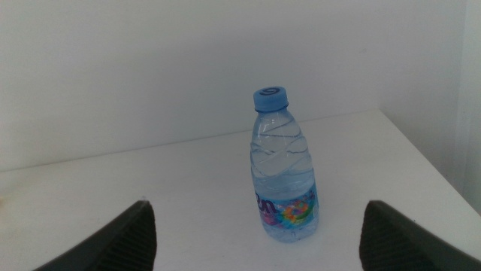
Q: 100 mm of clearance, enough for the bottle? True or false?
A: true
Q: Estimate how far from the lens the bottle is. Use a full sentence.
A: The bottle is at a depth of 332 mm.
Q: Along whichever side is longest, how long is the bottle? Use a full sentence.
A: Taking its longest dimension, the bottle measures about 166 mm.
